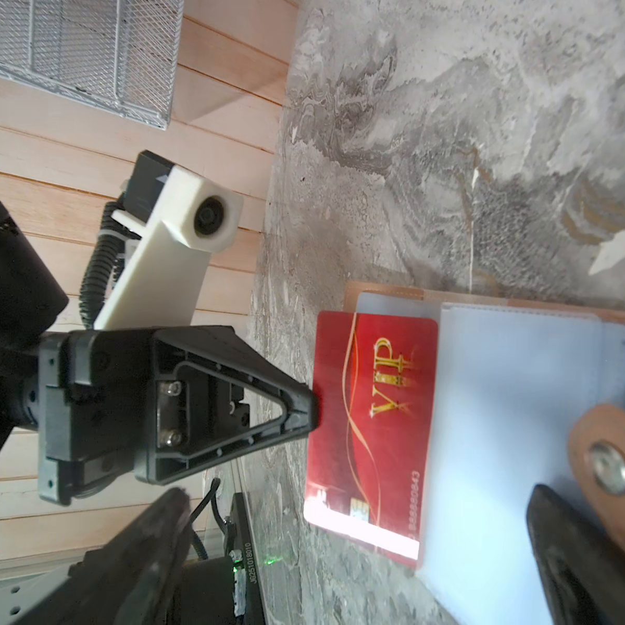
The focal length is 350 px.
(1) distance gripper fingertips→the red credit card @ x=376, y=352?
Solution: approx 5.1 cm
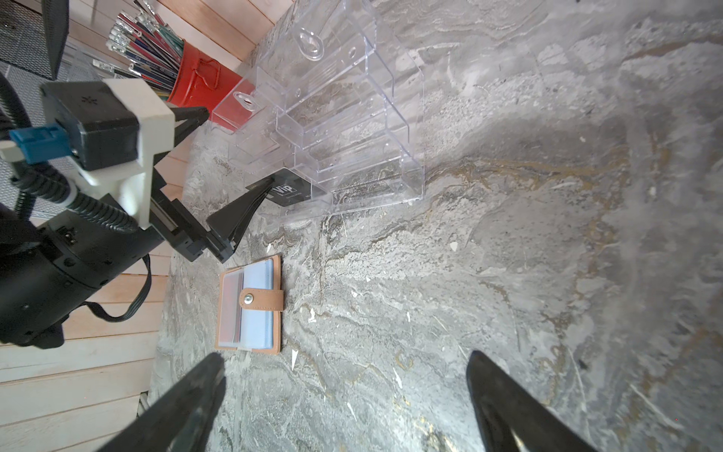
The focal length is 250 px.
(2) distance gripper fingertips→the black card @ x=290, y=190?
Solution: approx 22.0 cm
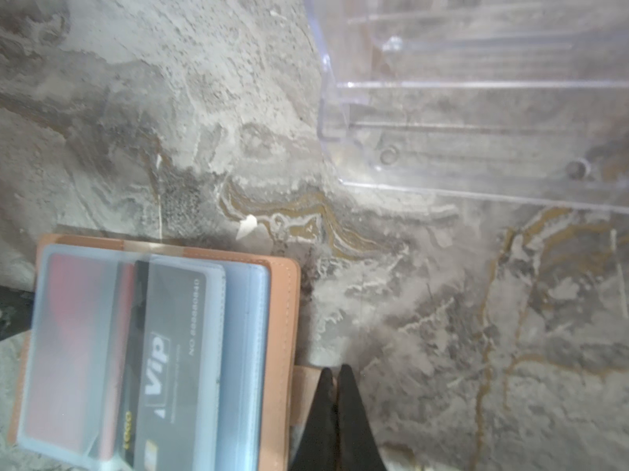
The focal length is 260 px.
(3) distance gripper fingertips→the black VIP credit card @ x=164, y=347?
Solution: approx 7.6 cm
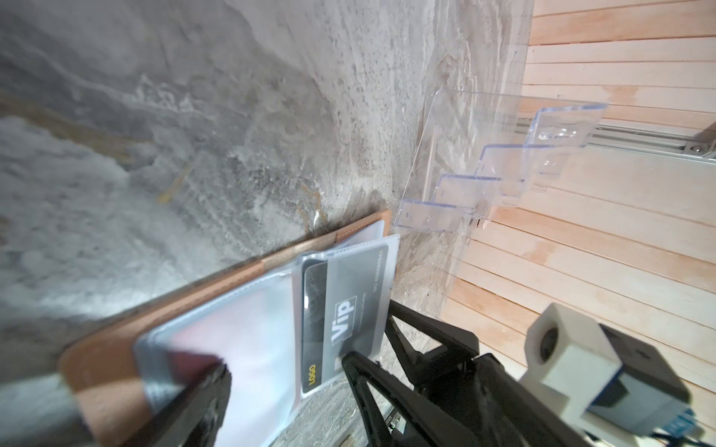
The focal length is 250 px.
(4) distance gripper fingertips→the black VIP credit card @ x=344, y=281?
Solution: approx 4.9 cm
